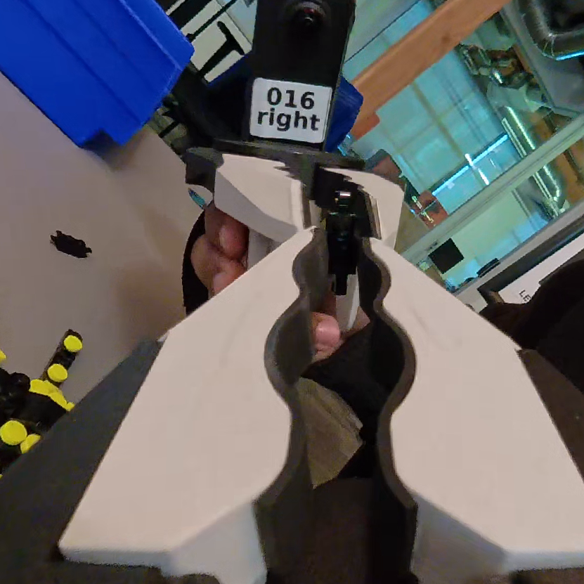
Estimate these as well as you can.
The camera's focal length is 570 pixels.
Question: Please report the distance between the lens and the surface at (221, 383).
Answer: Looks like 0.089 meters.

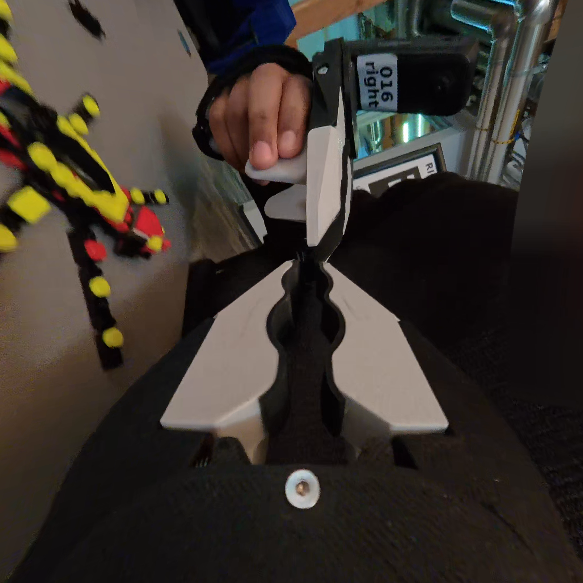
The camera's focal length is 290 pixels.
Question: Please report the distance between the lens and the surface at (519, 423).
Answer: Looks like 0.162 meters.

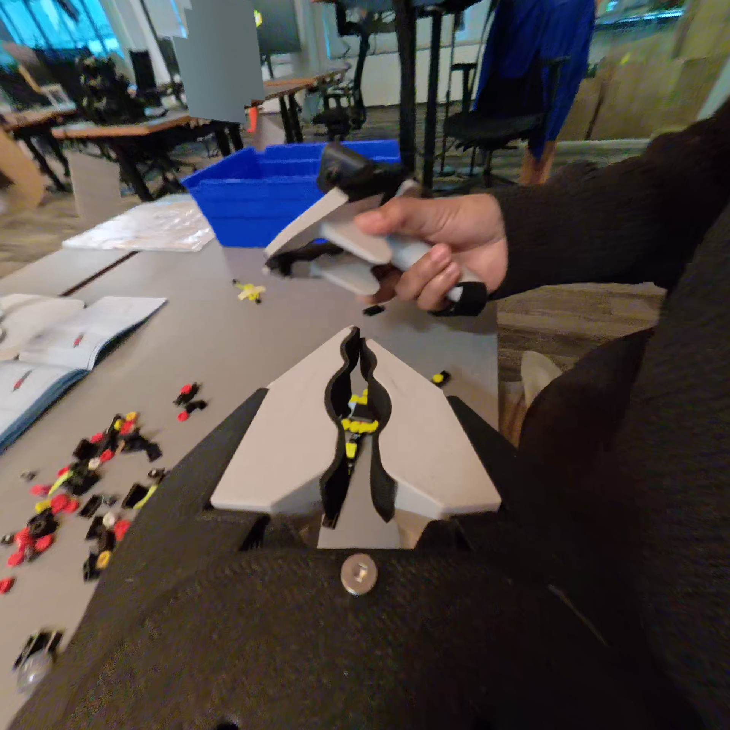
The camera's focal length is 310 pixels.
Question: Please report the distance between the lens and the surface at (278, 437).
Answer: Looks like 0.080 meters.

